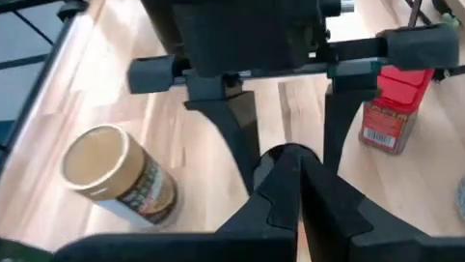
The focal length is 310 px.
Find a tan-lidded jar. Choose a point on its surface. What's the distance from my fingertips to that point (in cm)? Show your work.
Where the fingertips would meet: at (300, 167), depth ≈ 10.9 cm
Tan-lidded jar: at (111, 171), depth ≈ 22.9 cm
Ahead = object depth - fingertip depth = 22.9 - 10.9 = 12.0 cm
Right of the fingertips ≈ -12.8 cm
Down from the fingertips ≈ 2.4 cm
Total distance = sqrt(ahead^2 + right^2 + down^2) = sqrt(12.0^2 + (-12.8)^2 + 2.4^2) = 17.7 cm
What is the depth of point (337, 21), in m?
0.45
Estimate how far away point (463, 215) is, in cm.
25.7
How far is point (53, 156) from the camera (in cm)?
39.4
